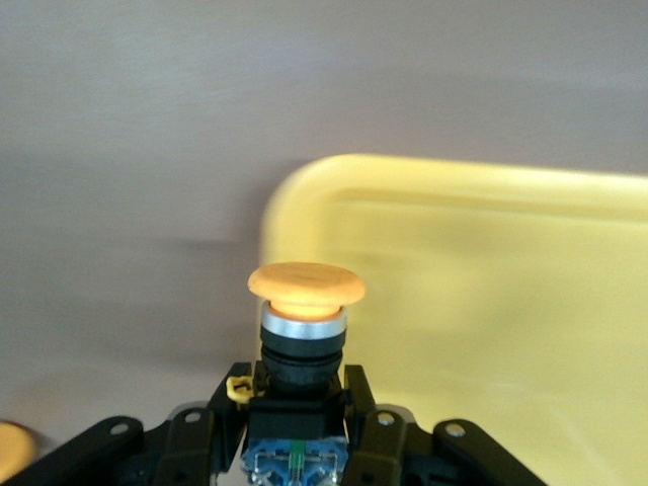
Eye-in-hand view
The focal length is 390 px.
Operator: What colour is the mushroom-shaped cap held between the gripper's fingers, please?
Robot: The mushroom-shaped cap is orange.
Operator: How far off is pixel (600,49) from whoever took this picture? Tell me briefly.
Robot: Estimated at 18.1 cm.
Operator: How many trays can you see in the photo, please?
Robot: There is one tray in the photo.
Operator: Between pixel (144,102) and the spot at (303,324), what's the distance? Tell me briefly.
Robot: They're about 14.0 cm apart.
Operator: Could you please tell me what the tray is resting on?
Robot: The tray is resting on a grey surface.
